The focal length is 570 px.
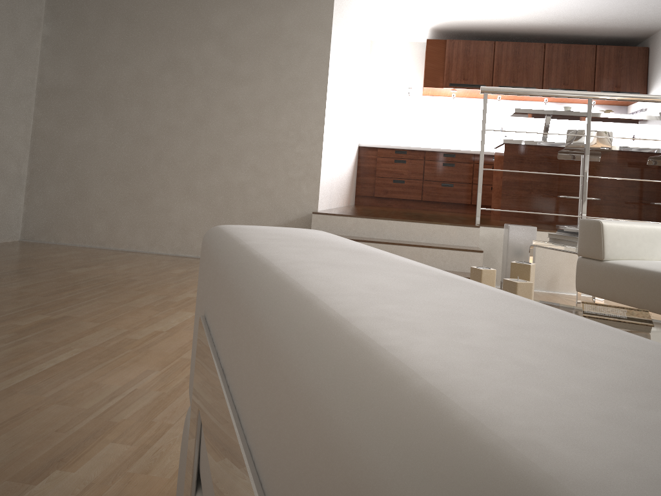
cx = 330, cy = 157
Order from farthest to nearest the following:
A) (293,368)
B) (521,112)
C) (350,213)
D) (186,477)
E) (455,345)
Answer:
(521,112)
(350,213)
(186,477)
(293,368)
(455,345)

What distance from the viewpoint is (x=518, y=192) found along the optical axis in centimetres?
544

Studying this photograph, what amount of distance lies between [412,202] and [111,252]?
3964 millimetres

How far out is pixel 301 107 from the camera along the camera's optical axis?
176 inches

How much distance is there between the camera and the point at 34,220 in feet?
15.5

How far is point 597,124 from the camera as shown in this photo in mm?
7590

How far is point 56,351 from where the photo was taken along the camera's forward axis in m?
1.95

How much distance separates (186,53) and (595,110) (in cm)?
560

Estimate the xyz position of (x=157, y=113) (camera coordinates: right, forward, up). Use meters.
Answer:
(-1.42, 4.64, 0.36)

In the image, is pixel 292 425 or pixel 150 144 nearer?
pixel 292 425

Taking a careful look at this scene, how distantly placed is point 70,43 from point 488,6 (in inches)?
170

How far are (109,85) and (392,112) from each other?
425 cm

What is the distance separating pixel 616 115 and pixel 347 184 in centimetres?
280

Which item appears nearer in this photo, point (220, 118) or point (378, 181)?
point (220, 118)

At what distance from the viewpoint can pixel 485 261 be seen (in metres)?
4.21

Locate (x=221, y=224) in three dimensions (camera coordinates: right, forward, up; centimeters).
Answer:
(-87, 451, -53)

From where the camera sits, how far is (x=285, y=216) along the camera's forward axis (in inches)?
175

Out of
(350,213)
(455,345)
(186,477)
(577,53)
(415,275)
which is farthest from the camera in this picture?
(577,53)

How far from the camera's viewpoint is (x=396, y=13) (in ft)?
22.4

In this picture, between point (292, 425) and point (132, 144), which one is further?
point (132, 144)

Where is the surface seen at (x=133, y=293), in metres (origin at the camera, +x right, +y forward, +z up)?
(-1.04, 2.99, -0.72)

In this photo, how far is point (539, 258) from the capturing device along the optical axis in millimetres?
4159

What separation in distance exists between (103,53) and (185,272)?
2.13 meters
